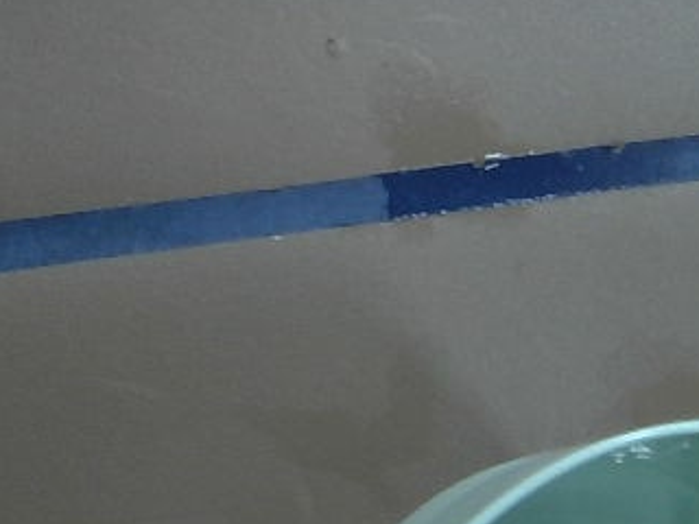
> How far does the camera sit from point 195,36?
1. 0.287 m
2. 0.202 m
2.
> depth of point 512,437
1. 0.348 m
2. 0.140 m
3. 0.221 m
4. 0.089 m
3.
> How far does the camera sit from point 171,175?
1. 0.200 m
2. 0.104 m
1.
